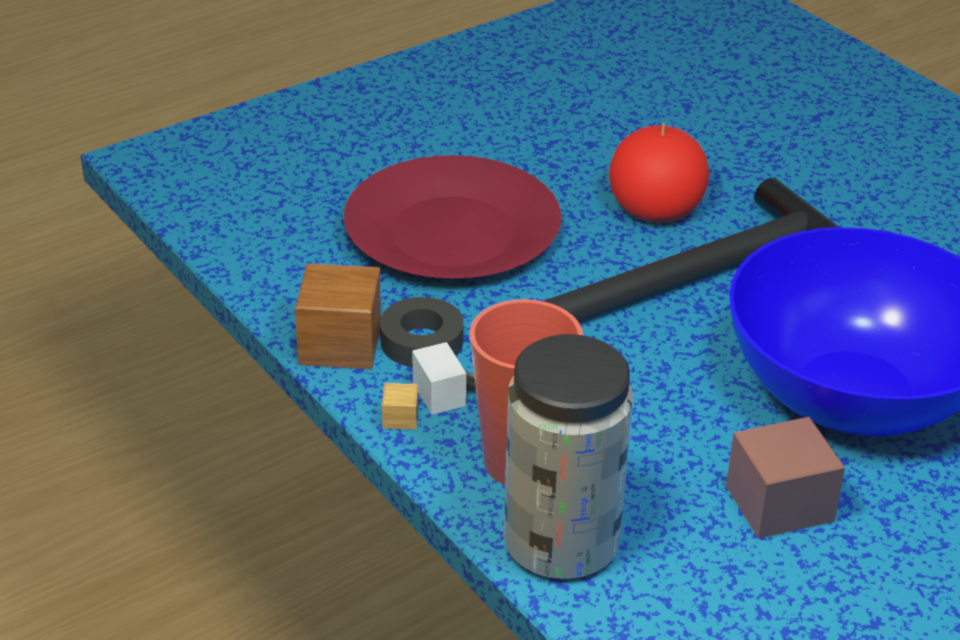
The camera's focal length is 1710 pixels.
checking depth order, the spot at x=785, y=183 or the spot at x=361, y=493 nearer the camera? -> spot at x=785, y=183
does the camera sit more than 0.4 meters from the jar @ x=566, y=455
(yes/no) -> Yes
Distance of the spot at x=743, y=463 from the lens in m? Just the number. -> 1.13
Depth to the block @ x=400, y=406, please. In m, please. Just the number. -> 1.19
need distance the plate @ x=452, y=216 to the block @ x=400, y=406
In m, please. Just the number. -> 0.26
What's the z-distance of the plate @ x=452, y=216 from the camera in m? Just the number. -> 1.41
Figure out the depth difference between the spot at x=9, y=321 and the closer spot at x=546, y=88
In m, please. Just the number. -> 0.71
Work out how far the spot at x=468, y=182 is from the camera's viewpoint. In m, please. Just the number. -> 1.44
